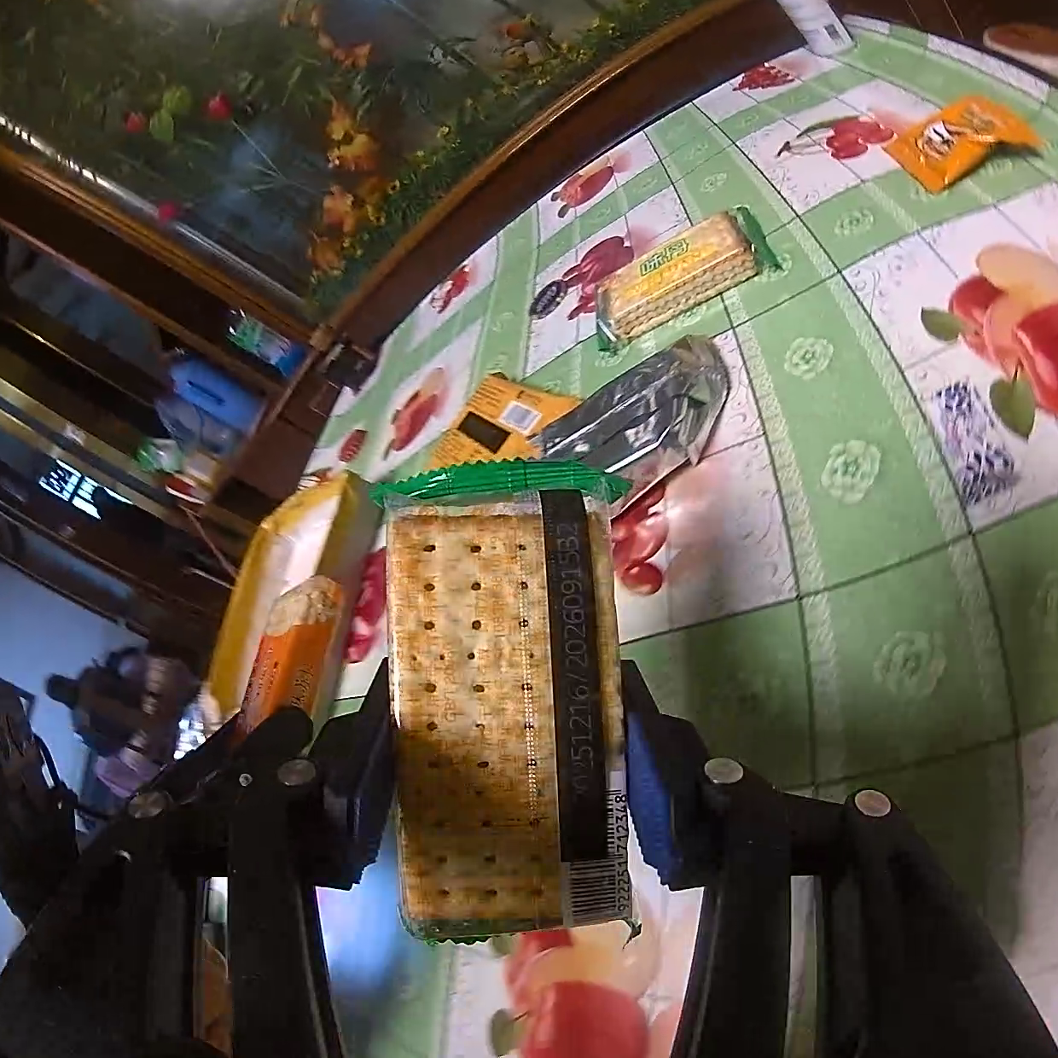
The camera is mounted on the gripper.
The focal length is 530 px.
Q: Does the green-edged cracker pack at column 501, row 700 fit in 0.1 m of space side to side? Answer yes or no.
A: yes
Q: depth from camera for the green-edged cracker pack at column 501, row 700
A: Maybe 9.8 cm.
